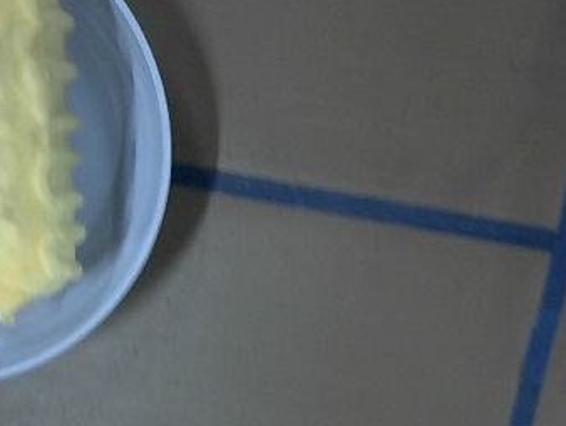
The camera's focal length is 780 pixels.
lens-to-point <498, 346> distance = 32.9 cm.
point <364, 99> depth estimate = 32.6 cm.
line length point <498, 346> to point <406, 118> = 10.5 cm.
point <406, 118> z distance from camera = 32.5 cm.
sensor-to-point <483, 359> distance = 33.1 cm.
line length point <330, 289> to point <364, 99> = 8.1 cm.
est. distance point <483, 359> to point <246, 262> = 11.0 cm.
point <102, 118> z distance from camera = 33.4 cm.
